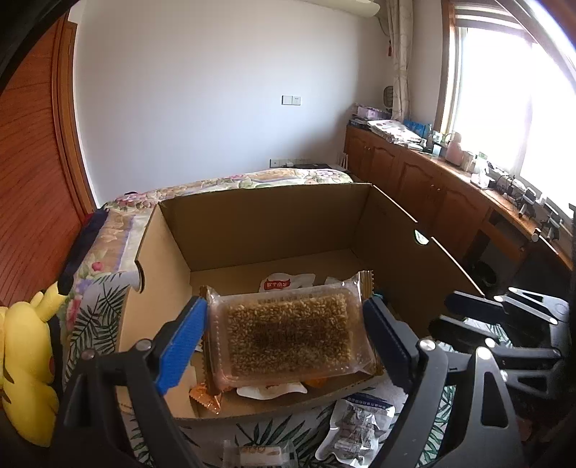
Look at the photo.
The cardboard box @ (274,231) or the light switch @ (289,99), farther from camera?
The light switch.
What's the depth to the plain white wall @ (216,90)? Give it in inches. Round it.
55 inches.
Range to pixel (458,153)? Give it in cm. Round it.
111 centimeters.
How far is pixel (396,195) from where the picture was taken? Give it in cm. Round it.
153 centimeters.
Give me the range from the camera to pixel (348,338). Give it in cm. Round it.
10 centimeters.
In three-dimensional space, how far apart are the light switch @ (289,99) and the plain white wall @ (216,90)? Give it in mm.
620 millimeters.
